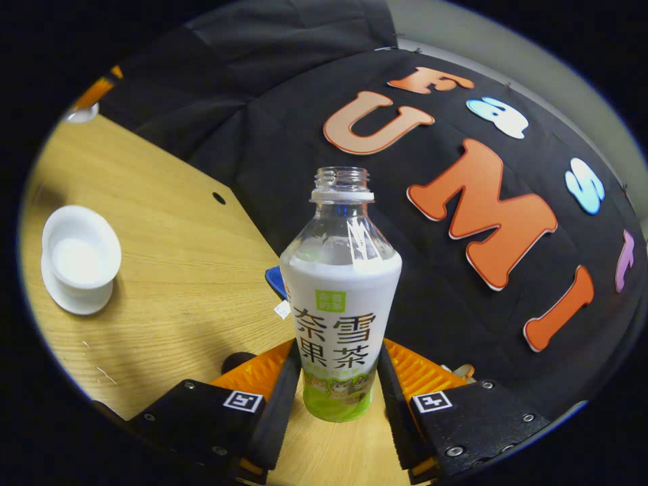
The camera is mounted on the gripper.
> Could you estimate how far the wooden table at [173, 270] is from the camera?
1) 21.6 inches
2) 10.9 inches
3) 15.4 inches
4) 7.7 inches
2)
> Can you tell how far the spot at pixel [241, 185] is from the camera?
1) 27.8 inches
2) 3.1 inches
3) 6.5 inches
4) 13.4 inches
1)
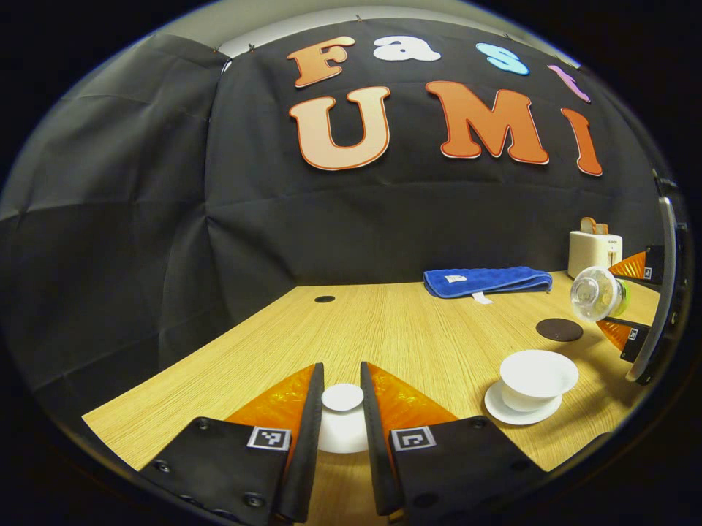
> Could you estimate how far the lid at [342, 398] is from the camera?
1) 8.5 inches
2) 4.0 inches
2)
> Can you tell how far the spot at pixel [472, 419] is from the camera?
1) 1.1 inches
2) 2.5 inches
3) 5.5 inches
2)
